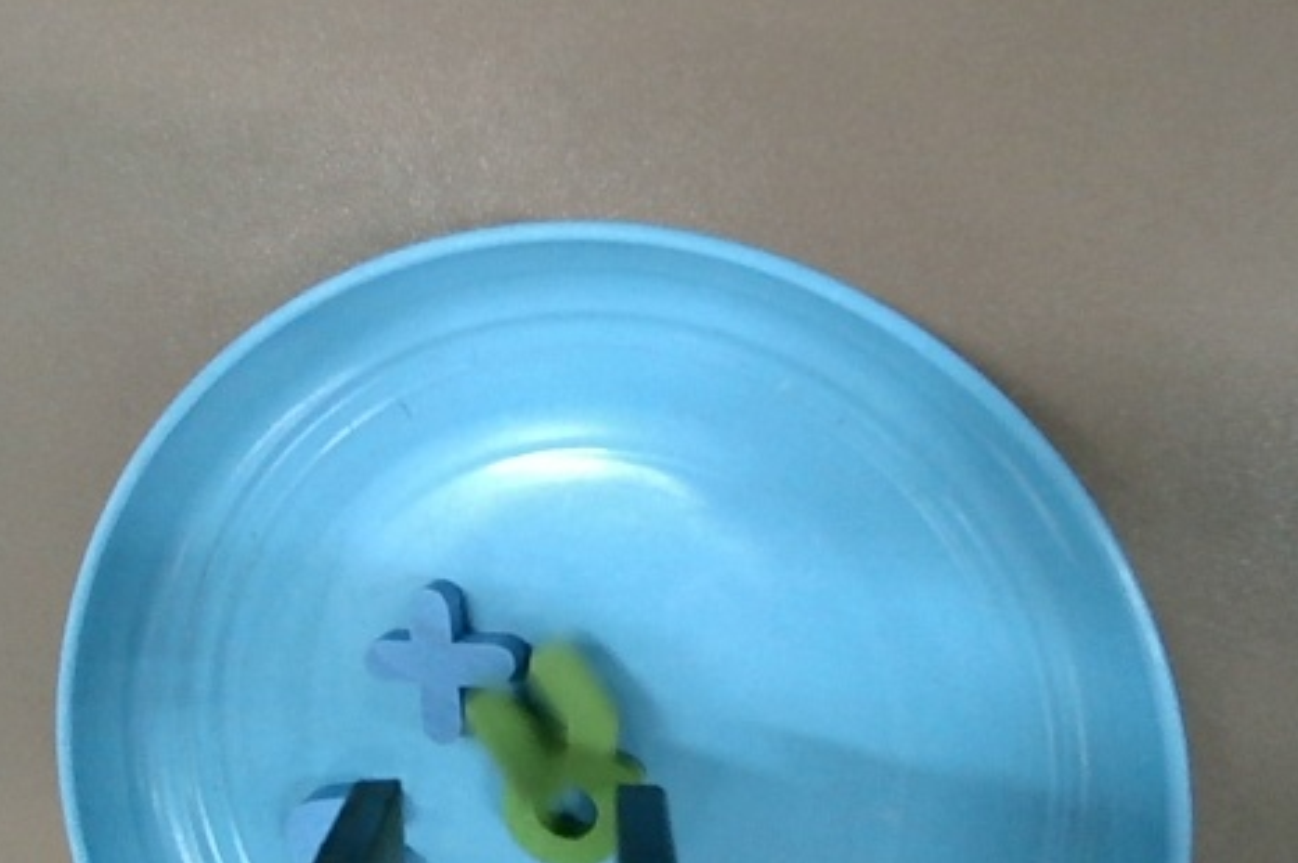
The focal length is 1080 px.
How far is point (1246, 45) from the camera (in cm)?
17.7
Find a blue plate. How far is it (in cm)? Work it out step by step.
Pixel: (689, 463)
Endpoints: (59, 732), (1145, 612)
Apparent size = √((1145 - 59)² + (732 - 612)²) = 1093 px
Physical size ≈ 19.3 cm
Depth = focal length × physical size / apparent size = 1080 × 19.3 / 1093 = 19.1 cm
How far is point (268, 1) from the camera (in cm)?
20.8
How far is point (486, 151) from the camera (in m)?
0.203
